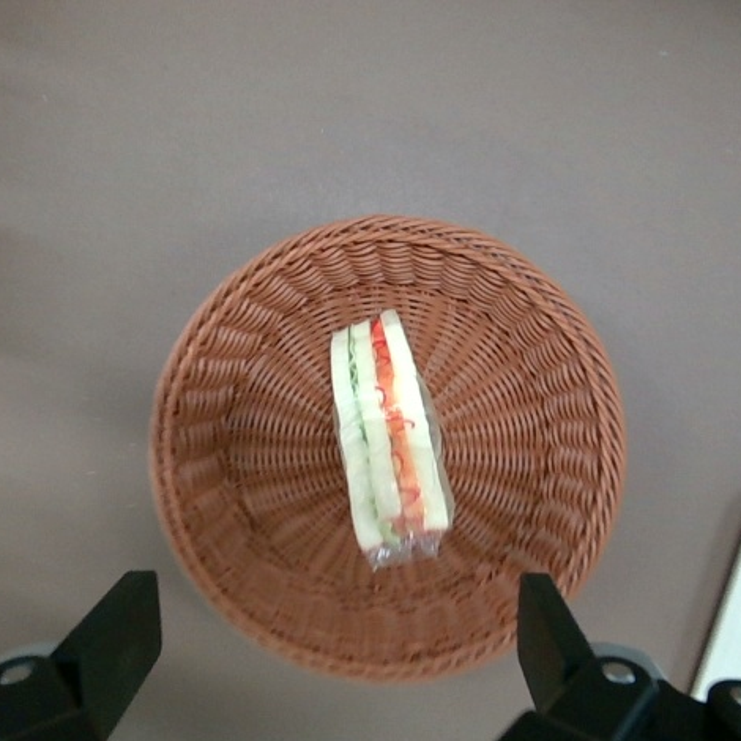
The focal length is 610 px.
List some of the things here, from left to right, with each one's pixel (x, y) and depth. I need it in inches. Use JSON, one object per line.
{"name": "brown wicker basket", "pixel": [248, 478], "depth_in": 16.7}
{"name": "wrapped sandwich", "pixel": [401, 500], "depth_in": 12.3}

